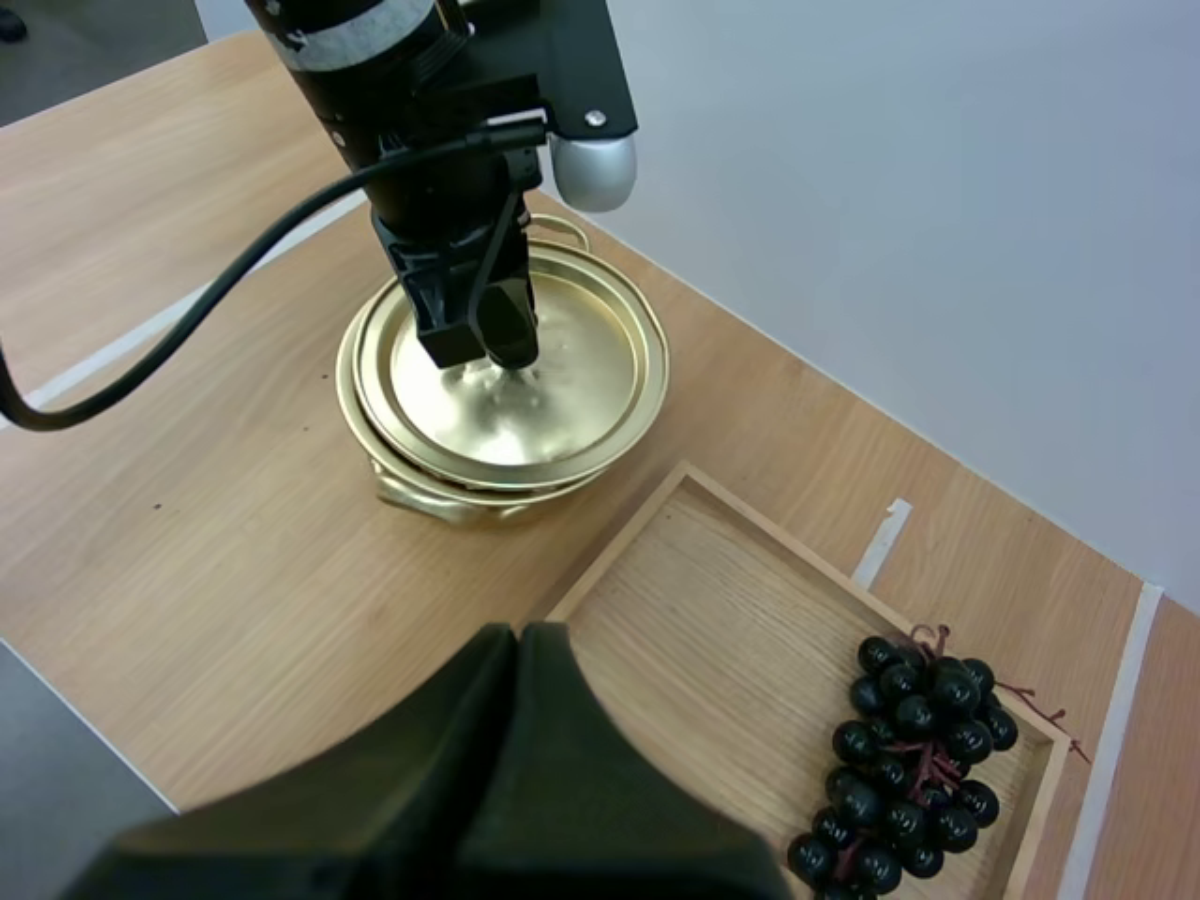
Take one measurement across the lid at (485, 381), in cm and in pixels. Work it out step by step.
Physical size ≈ 16.9 cm
Edge pixels: (368, 417), (660, 328)
Size in pixels = √((660 − 368)² + (417 − 328)²) = 305 px
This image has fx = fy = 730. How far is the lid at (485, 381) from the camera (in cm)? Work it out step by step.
Distance = focal length × physical size ÷ size in pixels = 730 × 16.9 ÷ 305 = 40.4 cm
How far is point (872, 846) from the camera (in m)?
0.33
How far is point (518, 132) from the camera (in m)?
0.23
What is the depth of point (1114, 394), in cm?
40.5
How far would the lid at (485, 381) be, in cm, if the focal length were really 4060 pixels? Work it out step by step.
Distance = focal length × physical size ÷ size in pixels = 4060 × 16.9 ÷ 305 = 225.0 cm
